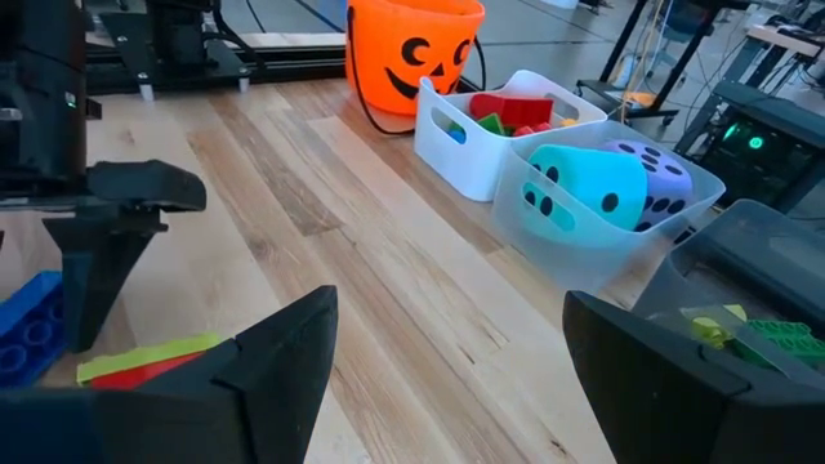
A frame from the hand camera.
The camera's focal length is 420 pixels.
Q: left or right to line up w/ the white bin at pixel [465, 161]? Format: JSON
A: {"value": "right"}
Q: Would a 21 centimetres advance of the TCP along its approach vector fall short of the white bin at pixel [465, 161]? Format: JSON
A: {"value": true}
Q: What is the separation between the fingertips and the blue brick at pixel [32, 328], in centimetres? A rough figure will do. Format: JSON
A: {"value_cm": 24}
